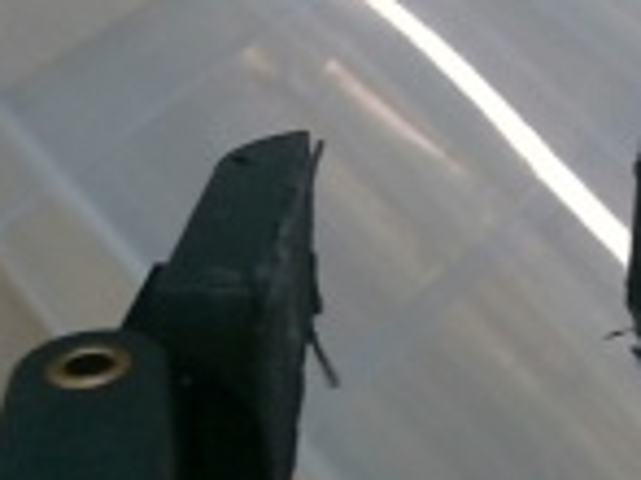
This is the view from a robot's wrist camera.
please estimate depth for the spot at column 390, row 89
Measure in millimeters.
362

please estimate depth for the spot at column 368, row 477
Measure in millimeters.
303

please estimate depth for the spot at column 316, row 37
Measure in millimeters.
373

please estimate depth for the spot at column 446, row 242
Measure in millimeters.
335

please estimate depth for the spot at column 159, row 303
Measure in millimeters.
73

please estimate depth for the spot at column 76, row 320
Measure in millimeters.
325

